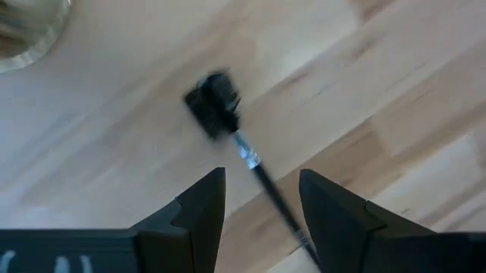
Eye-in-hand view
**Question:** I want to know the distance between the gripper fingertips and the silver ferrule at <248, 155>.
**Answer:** Roughly 2.3 cm.

